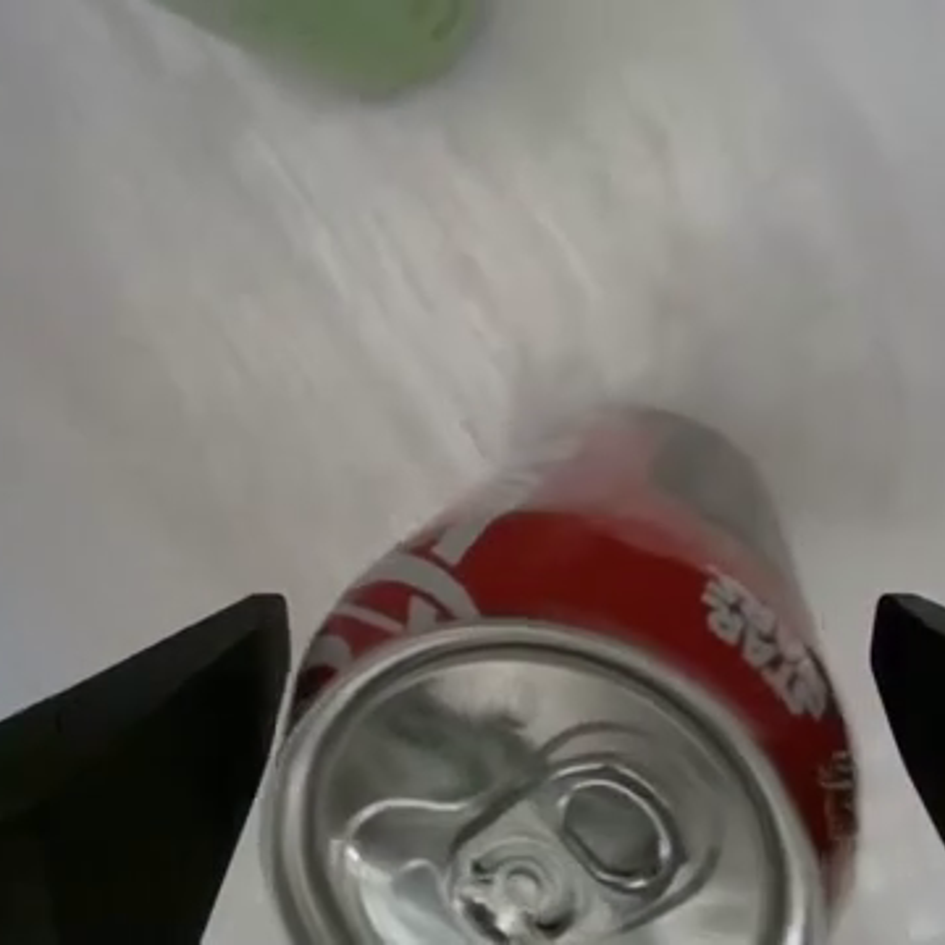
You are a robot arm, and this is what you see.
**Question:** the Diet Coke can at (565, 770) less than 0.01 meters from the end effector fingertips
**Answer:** Nope.

